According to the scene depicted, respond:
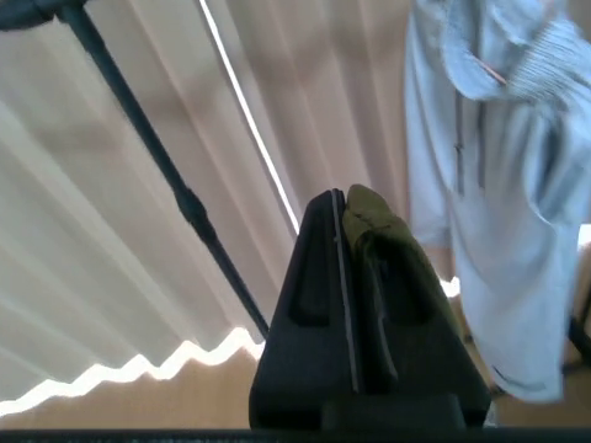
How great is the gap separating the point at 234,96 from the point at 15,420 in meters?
1.40

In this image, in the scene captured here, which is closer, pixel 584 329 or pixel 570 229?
pixel 570 229

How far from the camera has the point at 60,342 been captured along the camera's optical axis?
115.5 centimetres

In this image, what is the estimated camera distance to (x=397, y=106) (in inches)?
29.84

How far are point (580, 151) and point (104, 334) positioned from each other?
119.6 cm

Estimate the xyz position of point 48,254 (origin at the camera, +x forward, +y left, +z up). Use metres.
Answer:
(0.910, 0.543, -0.072)

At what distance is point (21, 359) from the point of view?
46.97 inches

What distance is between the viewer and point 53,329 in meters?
1.11

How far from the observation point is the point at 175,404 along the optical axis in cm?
124.1

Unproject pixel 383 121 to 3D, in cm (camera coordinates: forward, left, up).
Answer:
(77.9, -17.3, 19.7)

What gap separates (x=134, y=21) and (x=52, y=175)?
343 mm

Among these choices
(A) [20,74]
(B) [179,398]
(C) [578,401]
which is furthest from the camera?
(B) [179,398]

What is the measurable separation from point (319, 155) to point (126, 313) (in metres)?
0.69

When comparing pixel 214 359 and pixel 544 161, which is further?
pixel 214 359

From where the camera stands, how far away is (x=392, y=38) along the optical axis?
2.205ft

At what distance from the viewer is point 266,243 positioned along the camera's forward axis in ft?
3.18

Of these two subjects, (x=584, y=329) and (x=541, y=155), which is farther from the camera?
(x=584, y=329)

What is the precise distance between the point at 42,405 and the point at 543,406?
1532mm

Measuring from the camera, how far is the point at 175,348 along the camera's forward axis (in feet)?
4.14

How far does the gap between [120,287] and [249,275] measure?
12.54 inches

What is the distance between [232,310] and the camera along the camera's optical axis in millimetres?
1143

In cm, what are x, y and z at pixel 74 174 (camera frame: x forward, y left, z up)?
(77.9, 41.7, 9.0)

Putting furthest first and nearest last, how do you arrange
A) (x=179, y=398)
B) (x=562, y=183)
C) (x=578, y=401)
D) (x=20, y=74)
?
1. (x=179, y=398)
2. (x=578, y=401)
3. (x=20, y=74)
4. (x=562, y=183)
